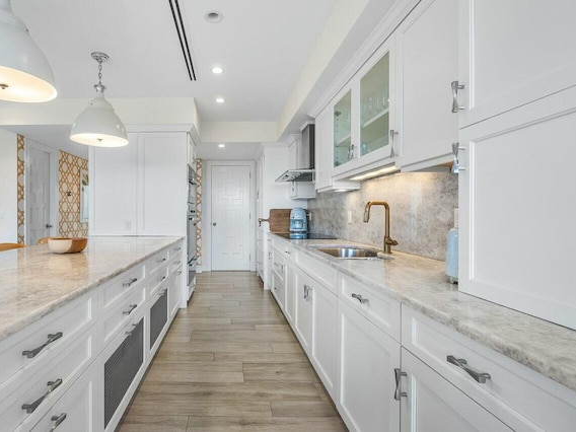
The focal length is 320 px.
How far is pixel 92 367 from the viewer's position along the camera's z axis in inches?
49.1

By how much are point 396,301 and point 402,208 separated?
1.14 meters

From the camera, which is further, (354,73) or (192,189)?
(192,189)

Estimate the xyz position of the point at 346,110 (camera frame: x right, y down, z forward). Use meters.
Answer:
(0.46, -0.84, 2.56)

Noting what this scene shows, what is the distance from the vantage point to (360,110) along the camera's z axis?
7.43ft

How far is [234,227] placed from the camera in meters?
6.38

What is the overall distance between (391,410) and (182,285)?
3.08 meters

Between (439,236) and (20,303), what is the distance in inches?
71.9

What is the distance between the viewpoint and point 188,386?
2.08 metres

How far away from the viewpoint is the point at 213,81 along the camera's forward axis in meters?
3.38

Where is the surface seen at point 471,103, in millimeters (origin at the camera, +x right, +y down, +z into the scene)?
(570, -350, 1024)

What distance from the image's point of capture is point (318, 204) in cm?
427

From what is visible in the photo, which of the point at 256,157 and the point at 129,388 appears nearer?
the point at 129,388

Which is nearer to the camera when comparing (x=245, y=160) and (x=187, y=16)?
(x=187, y=16)

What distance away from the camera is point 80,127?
217 centimetres

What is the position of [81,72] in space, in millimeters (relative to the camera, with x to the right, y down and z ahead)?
(-2073, -1439, 3117)

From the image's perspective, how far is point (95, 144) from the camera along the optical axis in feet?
8.20

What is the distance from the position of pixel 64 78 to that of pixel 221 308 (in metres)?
3.02

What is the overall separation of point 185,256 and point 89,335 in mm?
2708

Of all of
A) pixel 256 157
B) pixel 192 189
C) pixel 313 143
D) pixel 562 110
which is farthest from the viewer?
pixel 256 157

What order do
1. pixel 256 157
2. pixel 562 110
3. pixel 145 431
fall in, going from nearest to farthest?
pixel 562 110 < pixel 145 431 < pixel 256 157

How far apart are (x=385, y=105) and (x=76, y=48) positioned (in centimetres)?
262

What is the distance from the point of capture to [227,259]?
6375mm
